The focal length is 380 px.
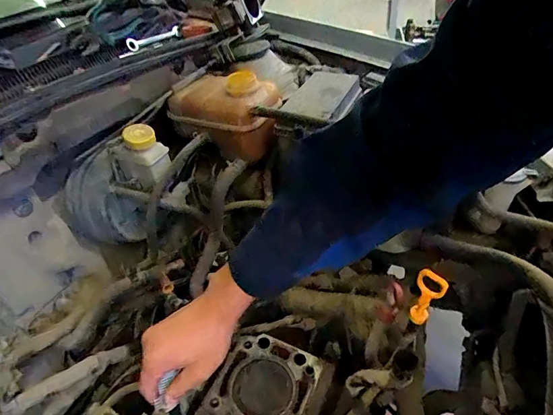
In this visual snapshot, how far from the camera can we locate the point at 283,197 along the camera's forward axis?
41.5 cm

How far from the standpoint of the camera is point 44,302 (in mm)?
672

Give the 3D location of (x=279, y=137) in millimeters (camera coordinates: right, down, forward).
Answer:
(5, -126, 675)

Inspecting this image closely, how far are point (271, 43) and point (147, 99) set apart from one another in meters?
0.320

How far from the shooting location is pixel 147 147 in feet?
2.084

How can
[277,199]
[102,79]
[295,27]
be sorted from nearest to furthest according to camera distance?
[277,199] → [102,79] → [295,27]

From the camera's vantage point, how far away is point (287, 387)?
527mm

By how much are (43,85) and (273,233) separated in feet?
1.387

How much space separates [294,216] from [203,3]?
0.833 meters

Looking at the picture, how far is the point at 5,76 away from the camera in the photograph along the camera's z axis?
1.710ft

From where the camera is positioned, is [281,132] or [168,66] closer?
[281,132]

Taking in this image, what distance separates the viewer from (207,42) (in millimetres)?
791

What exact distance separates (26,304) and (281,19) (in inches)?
31.65

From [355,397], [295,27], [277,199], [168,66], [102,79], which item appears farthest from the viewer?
[295,27]

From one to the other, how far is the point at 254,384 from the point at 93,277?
1.310 feet

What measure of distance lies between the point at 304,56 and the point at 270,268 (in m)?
0.632

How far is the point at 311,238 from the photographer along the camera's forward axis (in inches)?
15.58

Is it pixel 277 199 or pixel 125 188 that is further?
pixel 125 188

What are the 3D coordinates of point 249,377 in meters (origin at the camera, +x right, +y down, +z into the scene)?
(-0.038, 0.241, 0.534)

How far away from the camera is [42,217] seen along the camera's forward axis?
25.17 inches

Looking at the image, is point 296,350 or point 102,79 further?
point 102,79

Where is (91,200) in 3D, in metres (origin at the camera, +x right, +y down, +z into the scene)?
(-0.359, -0.014, 0.731)

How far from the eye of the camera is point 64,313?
704mm
